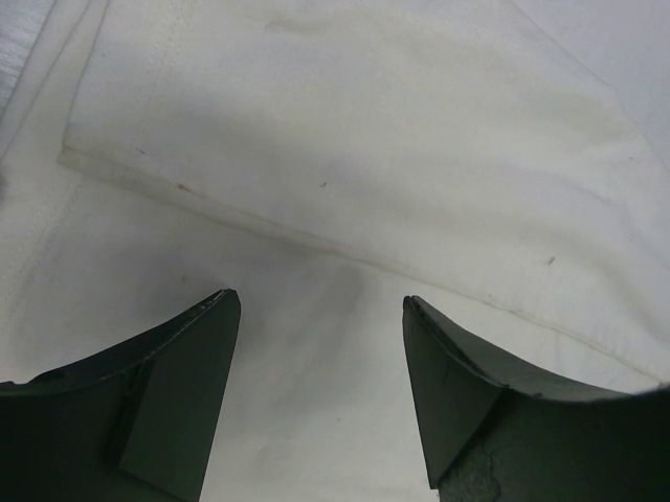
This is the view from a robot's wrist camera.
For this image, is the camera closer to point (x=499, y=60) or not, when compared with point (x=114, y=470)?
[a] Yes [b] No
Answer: b
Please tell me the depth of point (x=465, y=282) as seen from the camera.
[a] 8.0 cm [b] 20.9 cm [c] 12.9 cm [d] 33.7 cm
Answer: b
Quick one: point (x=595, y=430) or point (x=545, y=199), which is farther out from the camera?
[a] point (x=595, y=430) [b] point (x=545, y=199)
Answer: b
